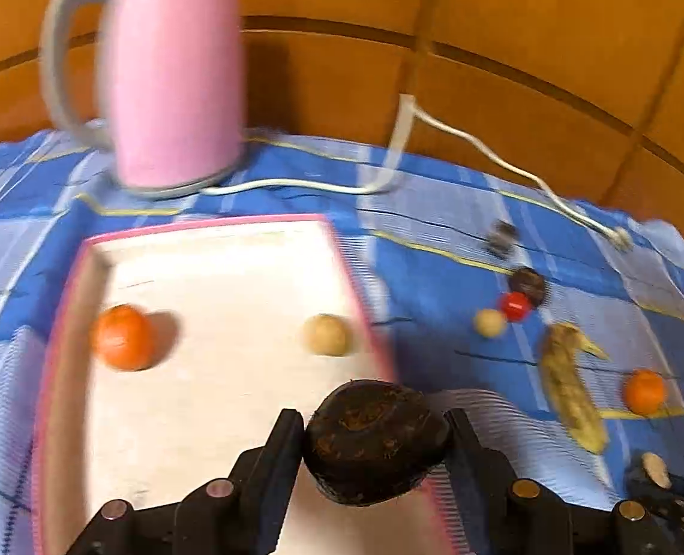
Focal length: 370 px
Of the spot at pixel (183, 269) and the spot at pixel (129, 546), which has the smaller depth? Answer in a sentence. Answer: In the comparison between the spot at pixel (183, 269) and the spot at pixel (129, 546), the closer to the camera is the spot at pixel (129, 546).
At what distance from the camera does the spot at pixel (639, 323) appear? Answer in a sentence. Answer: From where the picture was taken, the spot at pixel (639, 323) is about 32.4 cm away.
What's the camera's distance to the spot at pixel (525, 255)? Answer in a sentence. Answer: The estimated depth of the spot at pixel (525, 255) from the camera is 36.2 cm.
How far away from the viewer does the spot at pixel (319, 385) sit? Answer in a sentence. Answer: As far as I can tell, the spot at pixel (319, 385) is 20.9 cm from the camera.
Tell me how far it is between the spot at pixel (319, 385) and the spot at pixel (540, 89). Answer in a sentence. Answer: A string stretched from the spot at pixel (319, 385) to the spot at pixel (540, 89) would measure 49.0 cm.
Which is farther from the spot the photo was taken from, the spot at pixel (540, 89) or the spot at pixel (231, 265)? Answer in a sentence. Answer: Out of the spot at pixel (540, 89) and the spot at pixel (231, 265), the one further from the camera is the spot at pixel (540, 89).
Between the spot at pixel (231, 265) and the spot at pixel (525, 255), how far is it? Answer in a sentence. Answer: The distance of the spot at pixel (525, 255) from the spot at pixel (231, 265) is about 29.5 cm.
